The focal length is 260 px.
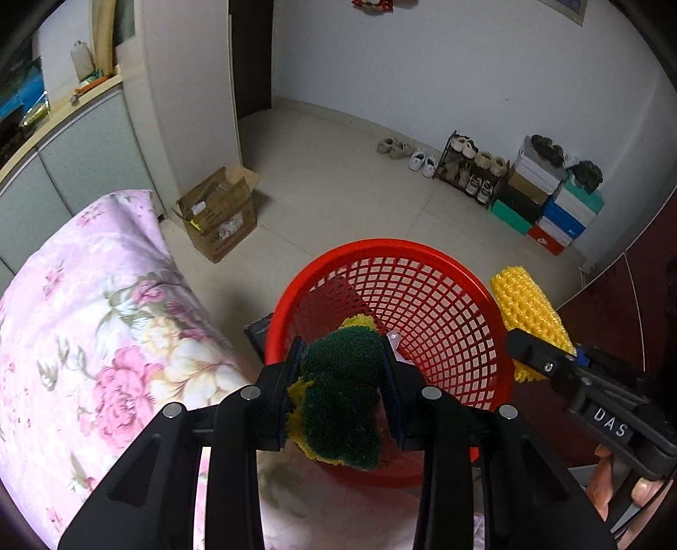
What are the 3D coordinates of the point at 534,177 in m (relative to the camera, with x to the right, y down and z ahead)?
(1.111, -0.584, 1.077)

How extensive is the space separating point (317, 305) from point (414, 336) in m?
0.147

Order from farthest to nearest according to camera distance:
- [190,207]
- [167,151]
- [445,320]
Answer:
[190,207] → [167,151] → [445,320]

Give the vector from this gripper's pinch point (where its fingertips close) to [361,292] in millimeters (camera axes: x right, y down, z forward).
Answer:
(25, -23, 141)

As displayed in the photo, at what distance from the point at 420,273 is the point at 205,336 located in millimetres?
209

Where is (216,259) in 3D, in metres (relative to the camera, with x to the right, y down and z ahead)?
(-0.484, -0.089, 0.969)

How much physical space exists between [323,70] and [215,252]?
157.3 cm

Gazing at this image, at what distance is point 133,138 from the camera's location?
666mm

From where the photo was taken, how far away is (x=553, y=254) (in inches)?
49.95

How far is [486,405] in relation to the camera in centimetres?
18.2

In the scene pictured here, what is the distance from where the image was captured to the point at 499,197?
1284 mm

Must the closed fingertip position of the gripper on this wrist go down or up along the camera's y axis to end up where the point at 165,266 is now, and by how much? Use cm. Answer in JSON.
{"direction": "up", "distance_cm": 4.9}

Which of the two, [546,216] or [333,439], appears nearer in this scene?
[333,439]

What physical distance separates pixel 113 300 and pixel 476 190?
165.1 centimetres

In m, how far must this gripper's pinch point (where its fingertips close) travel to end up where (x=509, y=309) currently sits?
0.110

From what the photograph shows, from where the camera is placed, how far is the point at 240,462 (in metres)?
0.047

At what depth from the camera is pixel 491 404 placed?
177 mm

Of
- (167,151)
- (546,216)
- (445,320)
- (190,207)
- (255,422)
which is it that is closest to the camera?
(255,422)

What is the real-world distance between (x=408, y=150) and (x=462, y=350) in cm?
160.7

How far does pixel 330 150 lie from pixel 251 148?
19.88 inches

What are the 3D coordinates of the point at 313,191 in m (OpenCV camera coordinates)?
(-0.119, -0.452, 1.258)

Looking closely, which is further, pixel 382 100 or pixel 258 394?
pixel 382 100

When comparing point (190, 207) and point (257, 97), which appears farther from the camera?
point (257, 97)

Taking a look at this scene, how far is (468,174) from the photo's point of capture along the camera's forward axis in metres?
1.320

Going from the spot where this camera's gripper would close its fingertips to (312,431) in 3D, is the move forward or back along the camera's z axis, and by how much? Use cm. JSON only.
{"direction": "back", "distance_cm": 5.4}

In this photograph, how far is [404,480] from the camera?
0.130 meters

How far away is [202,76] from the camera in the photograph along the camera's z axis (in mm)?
554
